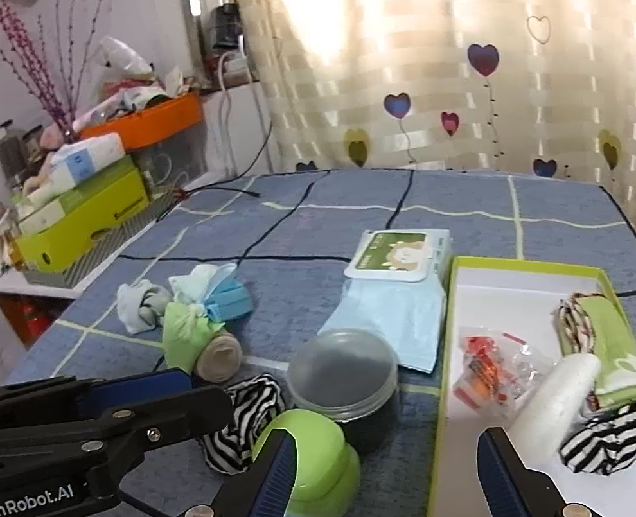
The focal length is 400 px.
Between the point at (121, 385) and the cluttered shelf located at (84, 207), the more distant from the lens is the cluttered shelf located at (84, 207).
The camera sees the white roll located at (553, 399) at a depth of 195 mm.
In this image, the small plastic bag located at (489, 374) is behind the striped sock located at (611, 438) by roughly 77 mm.
Of the two, the point at (483, 280) and the point at (172, 150), the one nearest the camera is the point at (483, 280).
Comparing the point at (293, 467) and the point at (76, 195), the more distant object is the point at (76, 195).
The point at (293, 467) and the small plastic bag located at (489, 374) sit about 181 mm from each other.
The range from the camera to the point at (459, 440) is 230 mm.
The distance between the lens and the point at (256, 83) is 830 mm.
